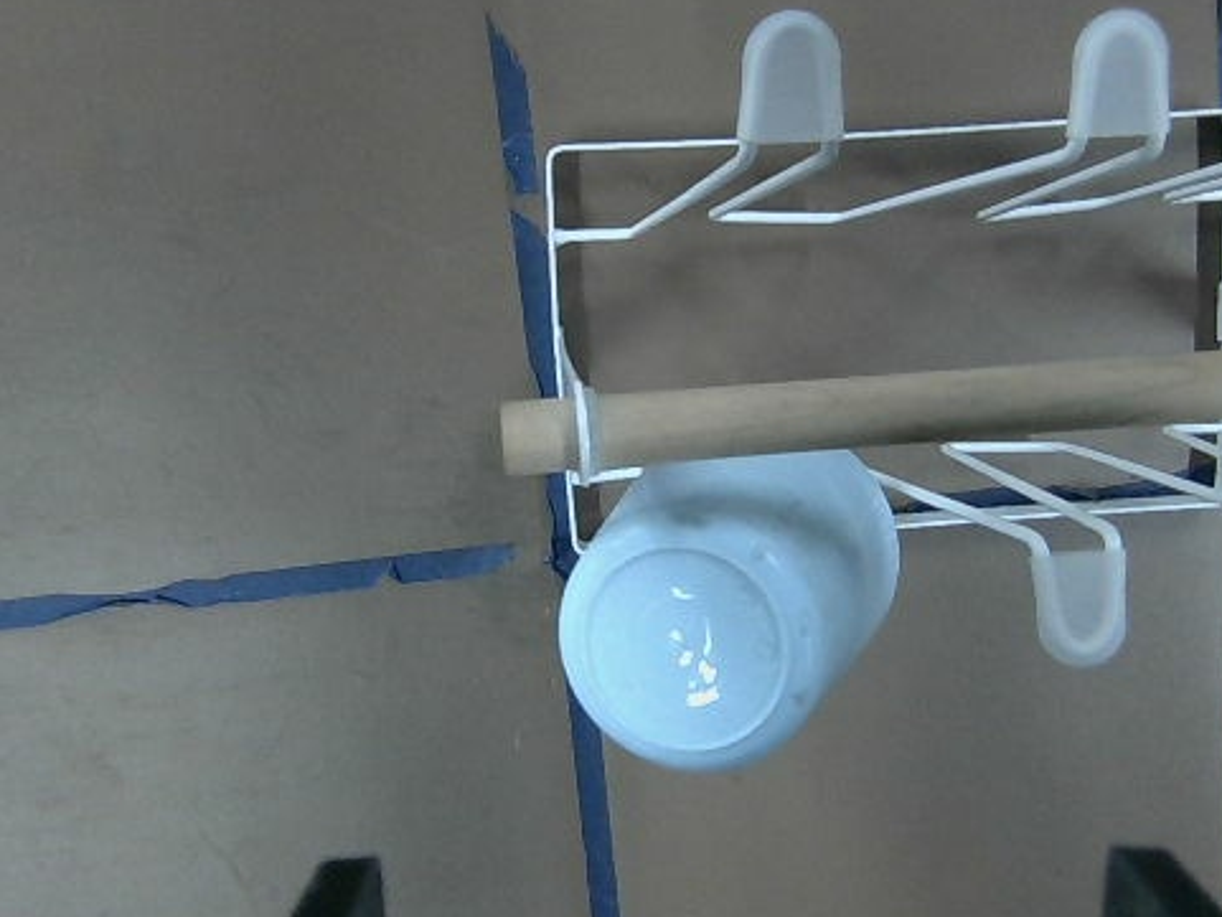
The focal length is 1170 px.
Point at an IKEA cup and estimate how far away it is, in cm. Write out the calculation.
Pixel: (732, 582)
Opposite edges: (616, 509), (840, 677)
Apparent size = sqrt((840 - 616)^2 + (677 - 509)^2) = 280 px
Real size: about 5.6 cm
Depth = focal length * real size / apparent size = 1170 * 5.6 / 280 = 23.4 cm
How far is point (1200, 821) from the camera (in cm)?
42.9
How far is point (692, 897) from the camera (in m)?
0.421
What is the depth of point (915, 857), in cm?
42.4
